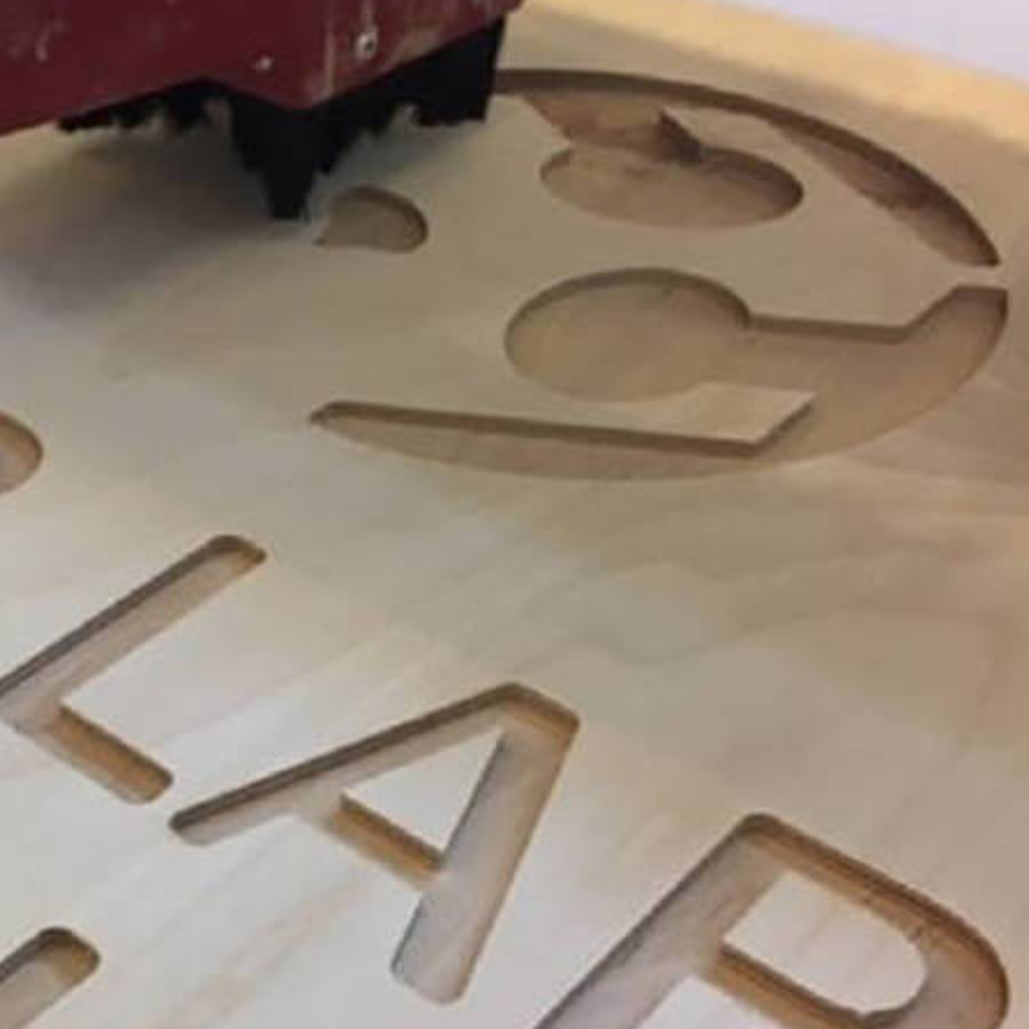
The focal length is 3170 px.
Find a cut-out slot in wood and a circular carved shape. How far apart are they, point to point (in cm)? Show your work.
Cut-out slot in wood: pixel (686, 381), depth ≈ 93.8 cm
Circular carved shape: pixel (704, 294), depth ≈ 97.7 cm
Gap across the image ≈ 3.2 cm
Depth gap = 97.7 − 93.8 = 3.9 cm
Total distance = √(gap across the image² + depth gap²) = √(3.2² + 3.9²) = 5.0 cm
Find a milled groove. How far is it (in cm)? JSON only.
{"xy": [102, 654], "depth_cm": 83.9}
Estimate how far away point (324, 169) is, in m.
1.029
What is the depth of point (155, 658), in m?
0.831
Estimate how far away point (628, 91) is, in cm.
108.4
